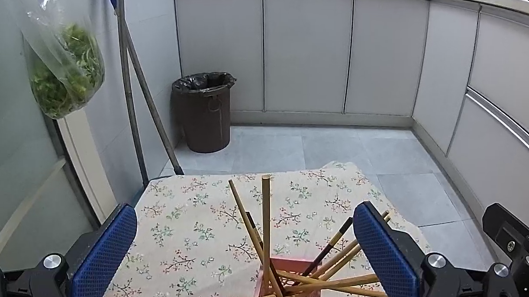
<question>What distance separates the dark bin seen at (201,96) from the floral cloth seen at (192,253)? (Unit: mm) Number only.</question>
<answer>709</answer>
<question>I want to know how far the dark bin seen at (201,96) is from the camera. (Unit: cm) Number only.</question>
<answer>103.5</answer>
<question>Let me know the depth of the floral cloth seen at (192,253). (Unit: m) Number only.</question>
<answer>0.425</answer>
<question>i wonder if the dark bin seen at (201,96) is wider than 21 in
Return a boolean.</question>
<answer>false</answer>
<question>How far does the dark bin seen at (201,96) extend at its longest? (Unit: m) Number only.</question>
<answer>0.368</answer>
